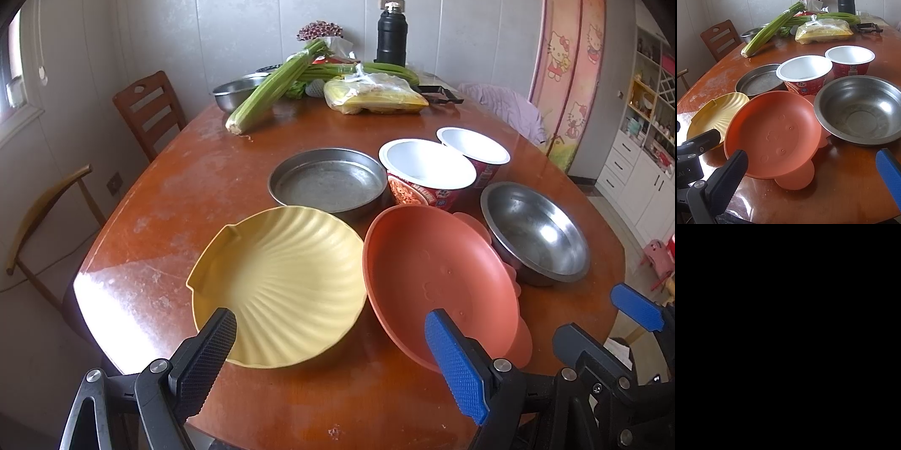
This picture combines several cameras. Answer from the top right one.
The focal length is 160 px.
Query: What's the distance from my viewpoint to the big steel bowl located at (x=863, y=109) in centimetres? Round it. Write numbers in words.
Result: twenty-four centimetres
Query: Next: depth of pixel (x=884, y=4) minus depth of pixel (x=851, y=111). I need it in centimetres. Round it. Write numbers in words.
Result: sixty-four centimetres
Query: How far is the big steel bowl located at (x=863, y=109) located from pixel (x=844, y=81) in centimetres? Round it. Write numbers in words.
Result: six centimetres
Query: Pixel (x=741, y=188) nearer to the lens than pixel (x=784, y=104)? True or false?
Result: true
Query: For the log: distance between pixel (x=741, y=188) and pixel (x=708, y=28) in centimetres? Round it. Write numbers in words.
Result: one hundred sixty-five centimetres
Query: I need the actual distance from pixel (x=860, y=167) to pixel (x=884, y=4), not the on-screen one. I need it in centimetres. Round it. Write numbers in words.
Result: one hundred thirty-eight centimetres
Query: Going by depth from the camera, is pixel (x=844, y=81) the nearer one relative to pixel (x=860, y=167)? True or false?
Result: false
